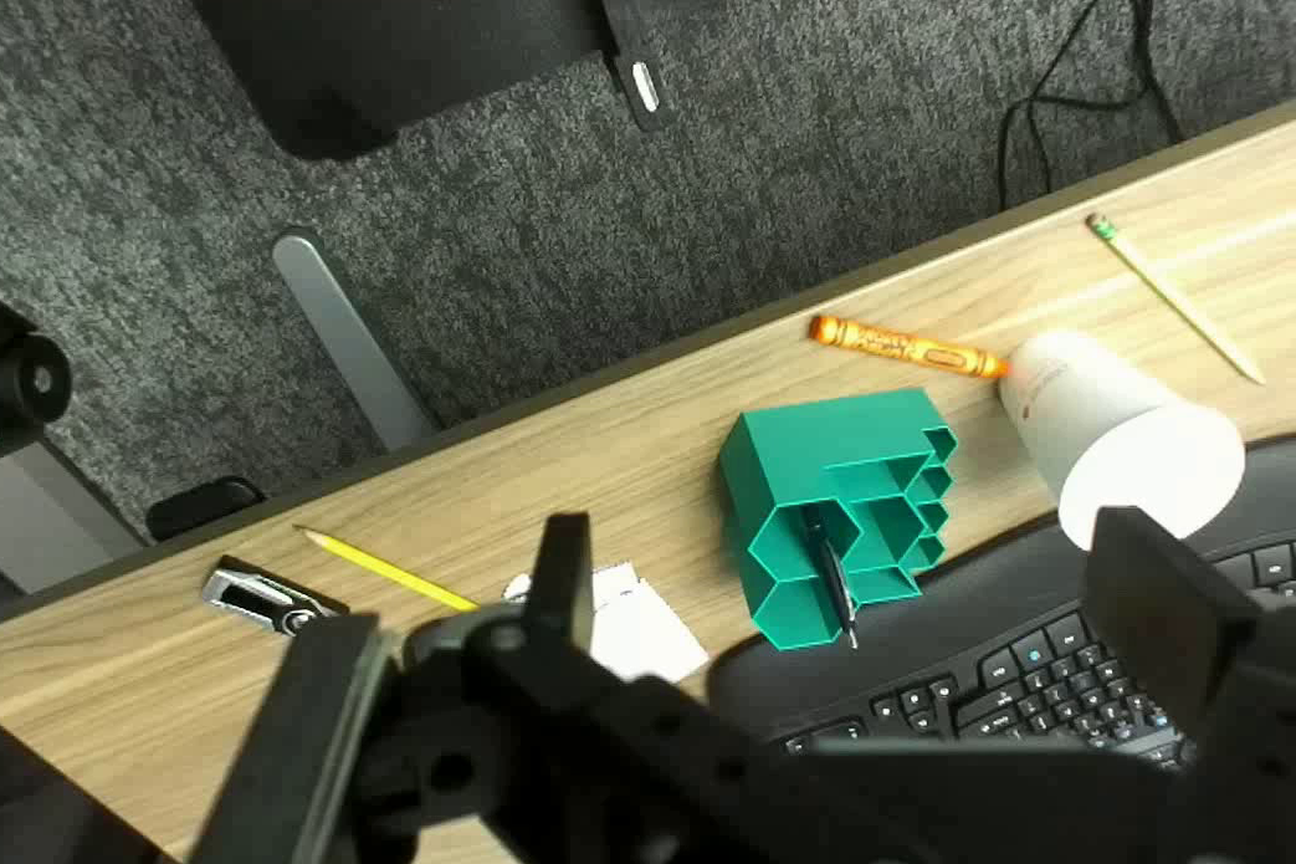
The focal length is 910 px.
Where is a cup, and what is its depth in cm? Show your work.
Position in the image: (1072, 404)
Edges: (1062, 527), (1150, 375)
Size in pixels = √((1150 - 1062)² + (527 - 375)²) = 176 px
Physical size ≈ 8.9 cm
Depth = focal length × physical size / size in pixels = 910 × 8.9 / 176 = 46.0 cm
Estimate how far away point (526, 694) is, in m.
0.10
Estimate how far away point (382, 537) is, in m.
0.55
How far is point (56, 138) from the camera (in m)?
1.12
